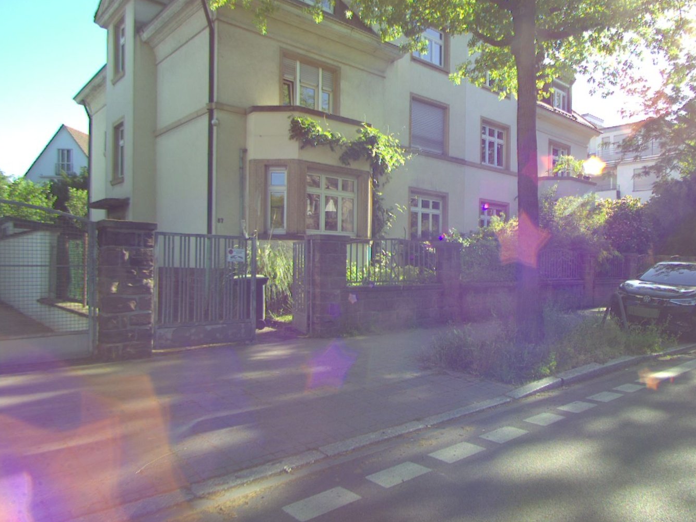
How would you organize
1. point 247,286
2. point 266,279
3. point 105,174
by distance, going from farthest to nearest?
1. point 105,174
2. point 266,279
3. point 247,286

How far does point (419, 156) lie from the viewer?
1806 cm

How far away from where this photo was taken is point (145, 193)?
54.5 ft

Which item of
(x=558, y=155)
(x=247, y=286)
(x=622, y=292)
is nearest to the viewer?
(x=247, y=286)

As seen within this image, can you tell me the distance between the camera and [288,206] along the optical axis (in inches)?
531

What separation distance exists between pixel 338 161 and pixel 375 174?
2.23 meters

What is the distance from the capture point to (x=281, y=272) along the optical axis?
12.0 metres

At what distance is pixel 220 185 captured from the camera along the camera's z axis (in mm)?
13488

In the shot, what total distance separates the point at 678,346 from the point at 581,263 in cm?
664

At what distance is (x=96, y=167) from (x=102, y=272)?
1692 centimetres

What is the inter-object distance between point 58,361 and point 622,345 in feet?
27.9

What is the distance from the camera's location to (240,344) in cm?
834

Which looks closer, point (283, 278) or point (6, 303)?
point (283, 278)

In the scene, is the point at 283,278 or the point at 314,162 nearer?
the point at 283,278

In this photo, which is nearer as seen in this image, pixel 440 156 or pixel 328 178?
pixel 328 178

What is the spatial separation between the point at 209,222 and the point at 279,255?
210cm

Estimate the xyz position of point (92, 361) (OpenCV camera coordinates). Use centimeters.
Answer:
(-330, 126, 702)

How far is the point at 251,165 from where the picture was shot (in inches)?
539

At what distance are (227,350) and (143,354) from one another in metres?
1.12

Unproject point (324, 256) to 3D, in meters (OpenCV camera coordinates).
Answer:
(-0.40, -0.08, 9.35)

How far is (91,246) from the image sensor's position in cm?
716

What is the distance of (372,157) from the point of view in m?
14.7

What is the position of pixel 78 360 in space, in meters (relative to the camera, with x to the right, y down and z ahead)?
(-3.48, 1.25, 7.03)
